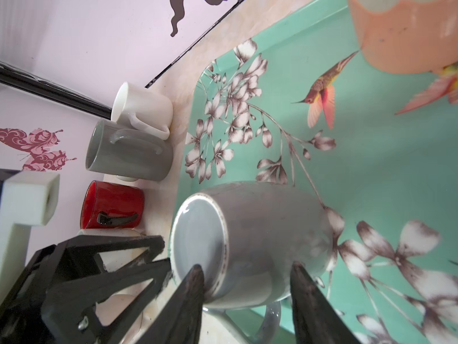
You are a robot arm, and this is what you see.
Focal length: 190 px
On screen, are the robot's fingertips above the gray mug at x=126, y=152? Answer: no
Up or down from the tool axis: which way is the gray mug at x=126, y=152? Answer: down
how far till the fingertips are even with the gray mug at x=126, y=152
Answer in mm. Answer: 216
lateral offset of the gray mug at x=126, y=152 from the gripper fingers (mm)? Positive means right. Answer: -191
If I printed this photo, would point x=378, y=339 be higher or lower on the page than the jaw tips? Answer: lower
